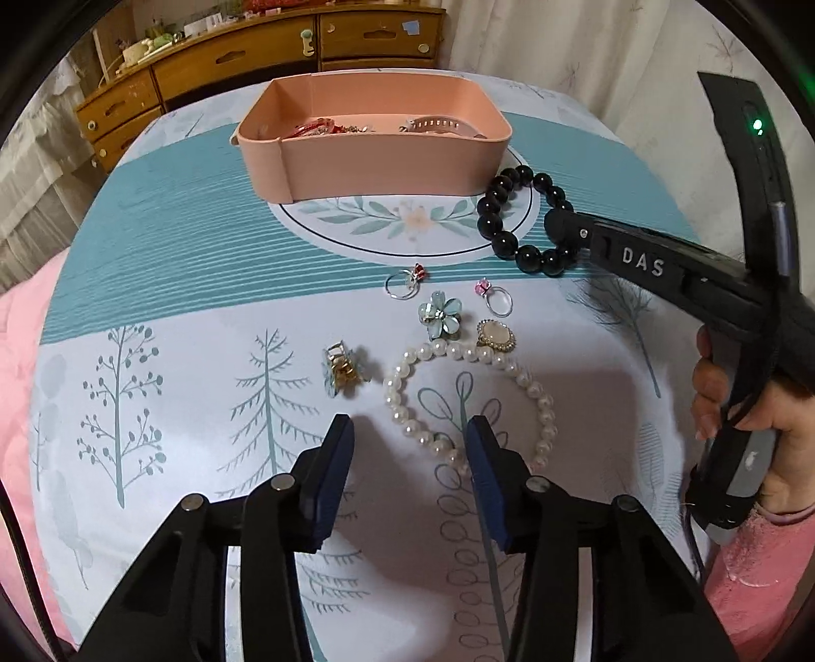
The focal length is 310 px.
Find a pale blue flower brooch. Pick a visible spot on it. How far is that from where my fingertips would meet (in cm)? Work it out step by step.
Where the fingertips would meet: at (405, 427), depth ≈ 13.1 cm
Pale blue flower brooch: at (439, 316), depth ≈ 14.8 cm
Ahead = object depth − fingertip depth = 14.8 − 13.1 = 1.7 cm
Right of the fingertips ≈ 1.6 cm
Down from the fingertips ≈ -4.9 cm
Straight-line distance = √(ahead² + right² + down²) = √(1.7² + 1.6² + (-4.9)²) = 5.4 cm
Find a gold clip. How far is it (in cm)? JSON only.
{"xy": [344, 374], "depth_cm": 12.7}
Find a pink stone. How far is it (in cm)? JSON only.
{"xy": [494, 298], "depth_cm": 15.8}
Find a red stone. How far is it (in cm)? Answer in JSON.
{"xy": [404, 283], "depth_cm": 15.7}
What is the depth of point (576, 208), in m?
0.200
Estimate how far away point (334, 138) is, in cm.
13.8
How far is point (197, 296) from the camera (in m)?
0.145
